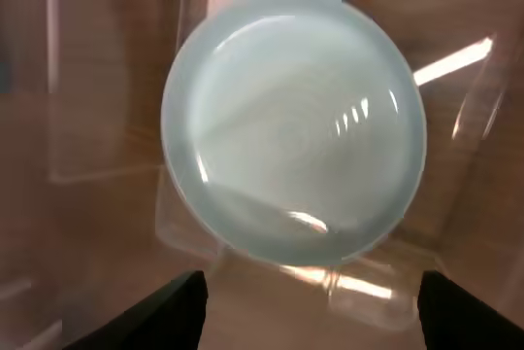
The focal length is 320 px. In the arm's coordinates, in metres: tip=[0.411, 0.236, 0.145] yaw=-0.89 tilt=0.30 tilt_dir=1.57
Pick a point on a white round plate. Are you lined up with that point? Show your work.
White round plate: pixel (294, 132)
Going straight down, the gripper lands at: (351, 182)
Error right in the image ≈ -0.040 m
Error up in the image ≈ 0.032 m
Image right, in the arm's axes = (cos(yaw), sin(yaw)) = (cos(-0.89), sin(-0.89)) = (0.629, -0.777)
Image up, in the arm's axes = (-sin(yaw), cos(yaw)) = (0.777, 0.629)
Move = error right * image right + error up * image up = -0.040 * (0.629, -0.777) + 0.032 * (0.777, 0.629) = (0.000, 0.051) m
Goal = tip + move = (0.411, 0.236) + (0.000, 0.051) = (0.411, 0.287) m
Distance to move = sqrt(0.000^2 + 0.051^2) = 0.051 m
Lined up (within 0.02 m)? 0.051 >= 0.02, so no
